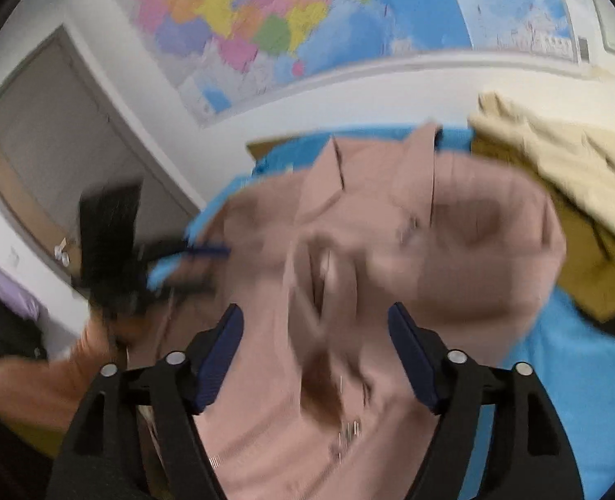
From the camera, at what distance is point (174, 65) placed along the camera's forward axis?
55.3 centimetres

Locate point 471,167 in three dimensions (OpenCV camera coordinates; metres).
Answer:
(0.180, -0.090, 0.228)

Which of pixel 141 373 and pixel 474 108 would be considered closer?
pixel 141 373

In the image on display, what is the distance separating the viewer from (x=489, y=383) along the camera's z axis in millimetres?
60

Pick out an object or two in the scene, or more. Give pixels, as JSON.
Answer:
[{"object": "door", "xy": [66, 142]}, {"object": "pink jacket", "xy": [456, 245]}]

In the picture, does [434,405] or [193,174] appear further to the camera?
[193,174]

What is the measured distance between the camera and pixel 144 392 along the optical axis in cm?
6.1

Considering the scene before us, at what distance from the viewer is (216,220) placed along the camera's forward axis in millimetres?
383

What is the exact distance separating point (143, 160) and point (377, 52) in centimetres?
147.3

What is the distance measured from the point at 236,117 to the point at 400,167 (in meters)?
0.519

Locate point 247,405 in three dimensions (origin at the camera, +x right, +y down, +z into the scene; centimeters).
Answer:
(-6.8, 17.4, 24.3)

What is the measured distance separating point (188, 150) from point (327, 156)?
89.9 cm

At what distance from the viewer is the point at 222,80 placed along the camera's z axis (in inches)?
20.86

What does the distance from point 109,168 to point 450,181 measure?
1.645m

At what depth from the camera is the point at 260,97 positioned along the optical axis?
0.521 meters

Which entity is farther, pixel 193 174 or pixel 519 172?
pixel 193 174

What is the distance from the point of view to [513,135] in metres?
0.162

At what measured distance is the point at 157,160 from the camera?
4.165 ft
